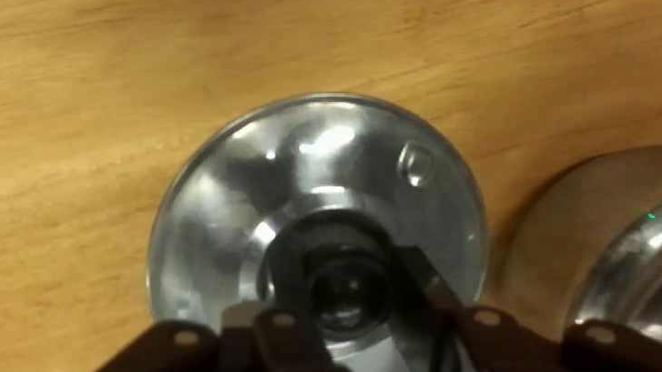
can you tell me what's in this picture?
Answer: dark gripper fingers are over a round, shiny metal object with a black knob that looks like a lid, with another shiny metal object partly in view on the right.
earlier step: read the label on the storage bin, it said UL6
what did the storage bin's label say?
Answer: the label said UL6.
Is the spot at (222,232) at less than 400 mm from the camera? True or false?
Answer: true
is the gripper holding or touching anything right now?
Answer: it's right over the black knob in the middle of a round shiny metal thing, but it's hard to tell if it's actually gripping it.
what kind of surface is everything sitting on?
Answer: it's a light brown surface with a wood grain.
